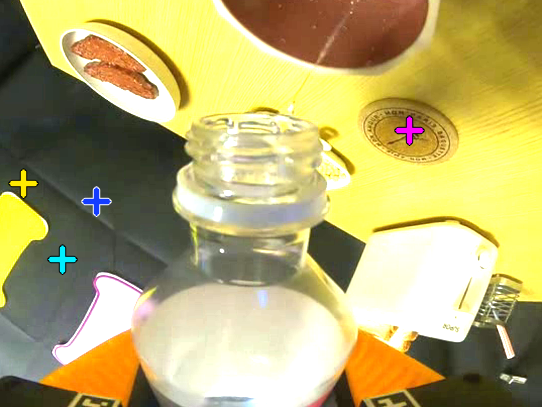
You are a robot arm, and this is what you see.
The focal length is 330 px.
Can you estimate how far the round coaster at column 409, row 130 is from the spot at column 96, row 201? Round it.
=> around 62 cm
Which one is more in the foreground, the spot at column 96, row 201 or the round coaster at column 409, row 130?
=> the round coaster at column 409, row 130
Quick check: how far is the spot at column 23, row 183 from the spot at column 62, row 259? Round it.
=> around 23 cm
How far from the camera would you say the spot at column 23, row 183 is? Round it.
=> around 61 cm
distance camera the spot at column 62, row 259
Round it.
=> around 61 cm
